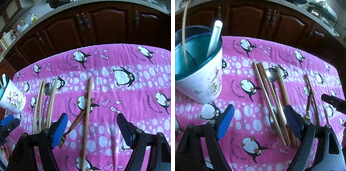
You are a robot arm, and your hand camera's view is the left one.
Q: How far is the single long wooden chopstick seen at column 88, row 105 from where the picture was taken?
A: 17 cm
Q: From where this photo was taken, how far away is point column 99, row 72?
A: 21 cm
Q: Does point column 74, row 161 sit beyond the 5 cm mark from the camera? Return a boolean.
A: true
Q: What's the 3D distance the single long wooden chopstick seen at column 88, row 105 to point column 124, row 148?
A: 12 cm
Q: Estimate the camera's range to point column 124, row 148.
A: 10 cm
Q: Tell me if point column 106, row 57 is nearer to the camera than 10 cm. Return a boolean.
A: false
